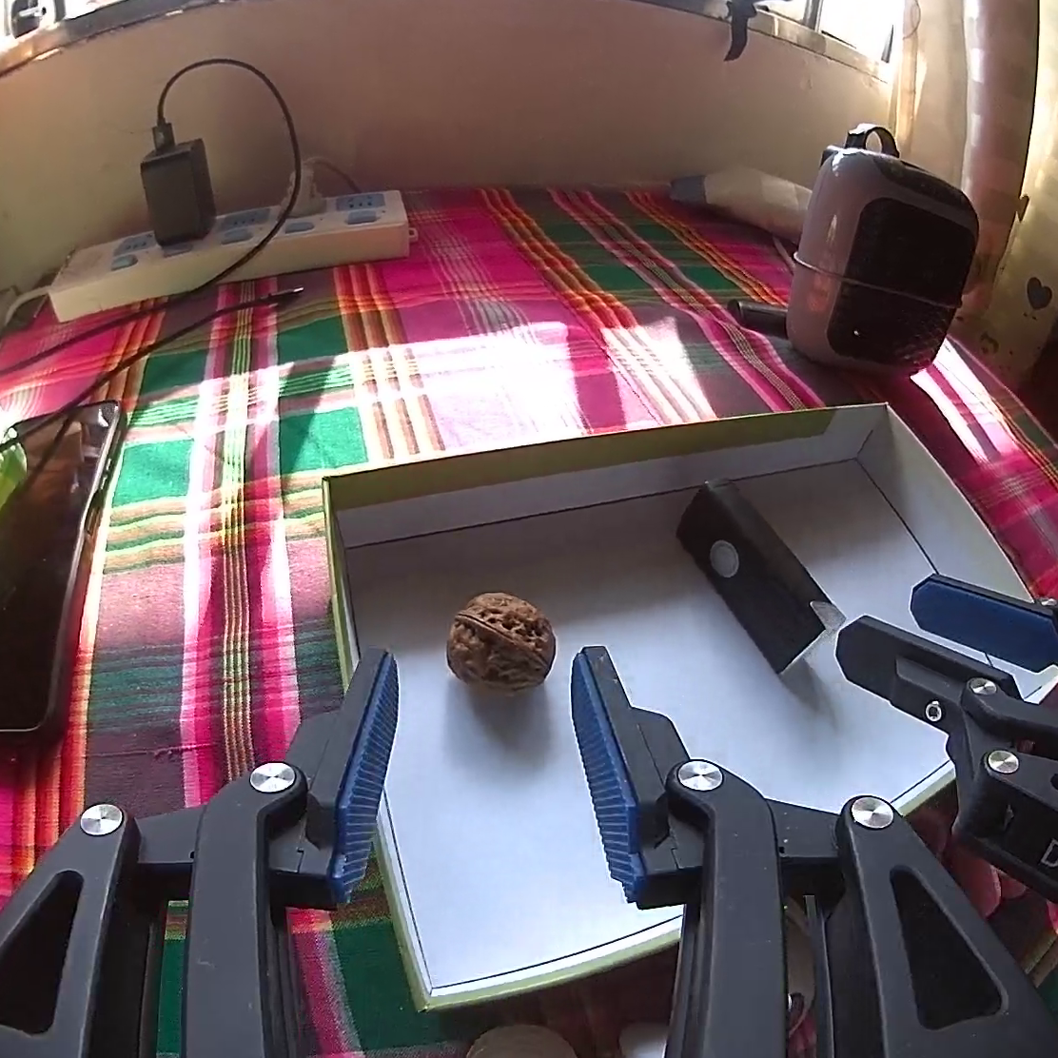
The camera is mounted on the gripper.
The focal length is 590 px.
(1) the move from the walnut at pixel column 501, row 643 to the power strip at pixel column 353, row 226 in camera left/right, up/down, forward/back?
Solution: left by 8.7 centimetres, up by 21.7 centimetres and forward by 18.2 centimetres
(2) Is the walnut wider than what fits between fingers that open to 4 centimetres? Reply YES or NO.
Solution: NO
